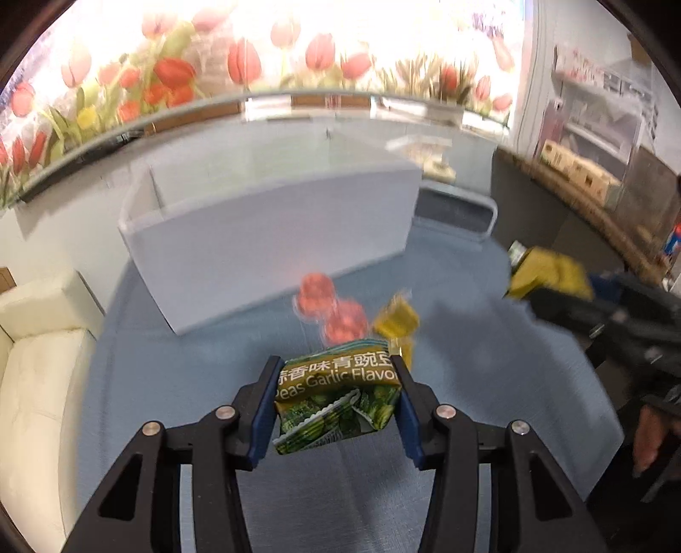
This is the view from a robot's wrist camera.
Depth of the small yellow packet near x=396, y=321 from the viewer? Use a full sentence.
The camera sees the small yellow packet near x=396, y=321 at a depth of 22.1 cm.
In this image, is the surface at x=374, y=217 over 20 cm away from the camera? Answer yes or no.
Yes.
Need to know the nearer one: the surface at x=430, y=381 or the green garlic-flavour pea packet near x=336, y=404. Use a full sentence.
Out of the surface at x=430, y=381 and the green garlic-flavour pea packet near x=336, y=404, closest to the camera is the green garlic-flavour pea packet near x=336, y=404.
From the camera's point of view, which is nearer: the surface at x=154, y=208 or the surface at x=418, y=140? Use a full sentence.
Weighing the surface at x=154, y=208 against the surface at x=418, y=140 for camera distance, the nearer is the surface at x=154, y=208.
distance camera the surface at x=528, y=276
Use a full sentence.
The distance from the camera to the surface at x=528, y=276 is 10.2 cm.
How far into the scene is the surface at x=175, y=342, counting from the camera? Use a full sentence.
The surface at x=175, y=342 lies at roughly 21.2 cm from the camera.
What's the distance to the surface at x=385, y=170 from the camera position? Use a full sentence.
The camera's distance to the surface at x=385, y=170 comes out to 22.2 cm.
